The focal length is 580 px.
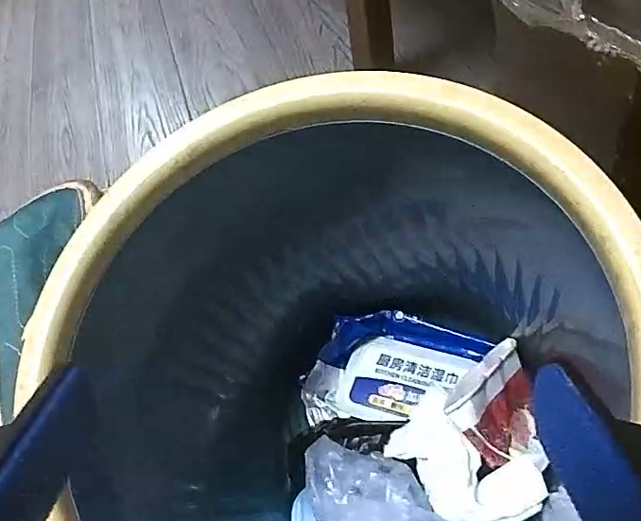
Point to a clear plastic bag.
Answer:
[369,508]

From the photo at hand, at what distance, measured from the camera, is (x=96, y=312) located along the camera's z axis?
0.258 m

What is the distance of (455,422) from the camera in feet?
1.074

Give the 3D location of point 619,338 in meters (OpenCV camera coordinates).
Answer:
(0.104, 0.029, 0.183)

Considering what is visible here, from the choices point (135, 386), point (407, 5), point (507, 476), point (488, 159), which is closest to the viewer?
point (488, 159)

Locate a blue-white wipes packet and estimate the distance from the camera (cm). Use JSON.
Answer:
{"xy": [406, 371], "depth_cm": 40.2}

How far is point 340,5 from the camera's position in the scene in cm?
63.9

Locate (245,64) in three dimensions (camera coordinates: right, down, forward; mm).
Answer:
(-88, -227, 646)

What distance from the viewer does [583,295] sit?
21.8 centimetres

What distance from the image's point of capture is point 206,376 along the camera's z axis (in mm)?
341

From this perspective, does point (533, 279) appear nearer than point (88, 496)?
No

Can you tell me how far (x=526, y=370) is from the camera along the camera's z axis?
353 millimetres

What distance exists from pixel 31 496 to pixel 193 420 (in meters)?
0.256

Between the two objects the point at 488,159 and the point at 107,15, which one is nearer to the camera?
the point at 488,159

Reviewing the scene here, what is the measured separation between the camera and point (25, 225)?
1.045ft

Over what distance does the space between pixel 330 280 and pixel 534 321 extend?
0.433 ft

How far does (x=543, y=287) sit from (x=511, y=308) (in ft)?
0.252

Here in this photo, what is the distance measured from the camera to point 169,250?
28.2 cm

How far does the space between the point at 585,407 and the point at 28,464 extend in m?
0.097
